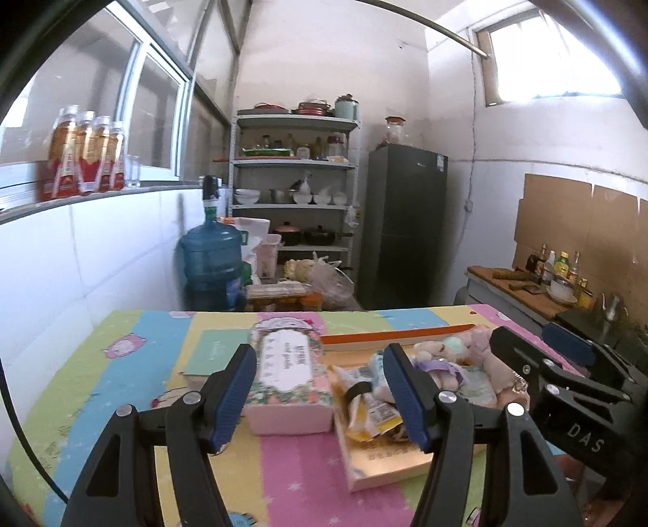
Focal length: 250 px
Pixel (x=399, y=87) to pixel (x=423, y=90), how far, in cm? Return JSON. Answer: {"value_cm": 30}
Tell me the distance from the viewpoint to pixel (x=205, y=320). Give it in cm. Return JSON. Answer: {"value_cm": 44}
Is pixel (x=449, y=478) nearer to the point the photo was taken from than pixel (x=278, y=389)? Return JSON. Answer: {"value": true}
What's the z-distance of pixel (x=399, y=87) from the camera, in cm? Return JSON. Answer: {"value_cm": 190}
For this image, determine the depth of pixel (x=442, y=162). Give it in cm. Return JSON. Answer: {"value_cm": 166}
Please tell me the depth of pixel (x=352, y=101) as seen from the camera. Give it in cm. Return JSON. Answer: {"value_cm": 161}
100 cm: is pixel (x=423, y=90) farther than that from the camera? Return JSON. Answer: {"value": true}
